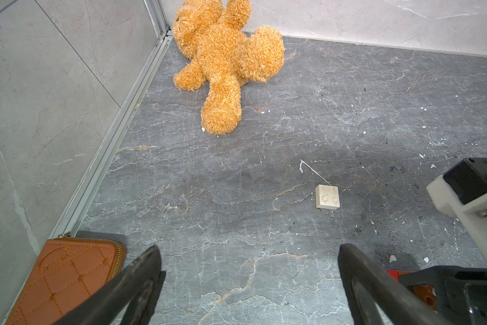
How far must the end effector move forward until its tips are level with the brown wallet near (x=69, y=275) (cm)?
7.6 cm
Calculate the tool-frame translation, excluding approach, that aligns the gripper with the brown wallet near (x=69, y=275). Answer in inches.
left by 8.9 in, down by 5.4 in
